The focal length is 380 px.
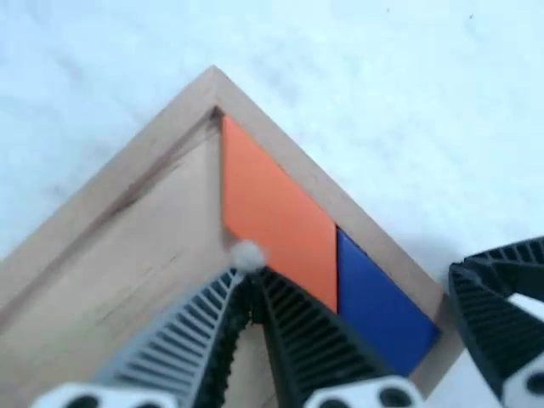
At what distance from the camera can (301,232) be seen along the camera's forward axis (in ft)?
0.397

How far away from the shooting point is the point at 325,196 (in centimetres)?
12.3

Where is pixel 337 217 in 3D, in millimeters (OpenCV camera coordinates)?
(21, 4, 123)

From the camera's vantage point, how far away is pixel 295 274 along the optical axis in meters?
0.120

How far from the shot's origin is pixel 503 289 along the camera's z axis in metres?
0.120

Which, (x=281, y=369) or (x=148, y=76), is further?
(x=148, y=76)

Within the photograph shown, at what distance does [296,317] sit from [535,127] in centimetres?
12.0

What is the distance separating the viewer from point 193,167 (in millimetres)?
125

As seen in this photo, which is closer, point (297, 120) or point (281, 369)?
point (281, 369)

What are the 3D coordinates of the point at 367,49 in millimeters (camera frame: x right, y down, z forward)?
(34, -56, 138)

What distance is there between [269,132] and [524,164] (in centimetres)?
9.7

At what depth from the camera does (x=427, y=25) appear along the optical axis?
0.468 feet

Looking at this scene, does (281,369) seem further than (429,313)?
No

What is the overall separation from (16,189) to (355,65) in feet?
0.387

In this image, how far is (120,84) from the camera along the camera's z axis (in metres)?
0.124

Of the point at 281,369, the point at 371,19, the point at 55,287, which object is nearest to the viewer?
the point at 281,369

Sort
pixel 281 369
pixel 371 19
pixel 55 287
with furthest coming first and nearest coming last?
pixel 371 19 → pixel 55 287 → pixel 281 369

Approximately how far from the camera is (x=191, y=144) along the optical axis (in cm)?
12.5

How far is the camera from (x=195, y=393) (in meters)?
0.077

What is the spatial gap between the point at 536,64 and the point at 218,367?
0.158 meters

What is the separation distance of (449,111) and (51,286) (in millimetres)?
145

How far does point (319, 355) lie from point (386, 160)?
77mm

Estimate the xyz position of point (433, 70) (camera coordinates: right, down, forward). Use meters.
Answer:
(0.059, -0.049, 0.141)
